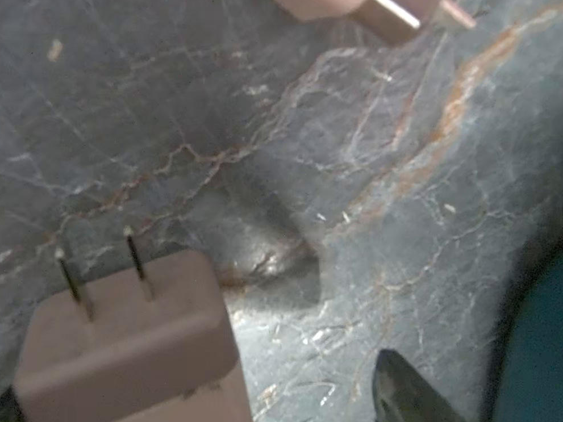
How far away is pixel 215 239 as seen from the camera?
9.3cm

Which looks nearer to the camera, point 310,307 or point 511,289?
point 310,307

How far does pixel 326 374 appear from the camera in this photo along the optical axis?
0.12 m

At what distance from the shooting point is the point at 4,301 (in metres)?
0.08

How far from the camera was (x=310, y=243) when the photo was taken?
105 mm

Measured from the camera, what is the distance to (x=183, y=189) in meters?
0.09

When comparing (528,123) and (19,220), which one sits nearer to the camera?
(19,220)

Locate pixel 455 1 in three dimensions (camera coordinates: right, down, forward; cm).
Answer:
(4.0, -4.7, 9.7)

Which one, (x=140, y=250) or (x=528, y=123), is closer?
(x=140, y=250)

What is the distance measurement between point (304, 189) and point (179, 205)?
32mm

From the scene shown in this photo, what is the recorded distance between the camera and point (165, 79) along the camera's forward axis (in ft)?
0.25

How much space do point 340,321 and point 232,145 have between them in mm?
60

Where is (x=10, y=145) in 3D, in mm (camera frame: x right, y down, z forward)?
(-54, -12, 67)

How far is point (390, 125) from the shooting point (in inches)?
4.01

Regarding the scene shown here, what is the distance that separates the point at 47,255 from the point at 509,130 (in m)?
0.12

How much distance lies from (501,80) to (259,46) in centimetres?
6.8

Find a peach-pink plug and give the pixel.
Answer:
(133, 385)

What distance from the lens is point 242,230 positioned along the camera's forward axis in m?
0.10
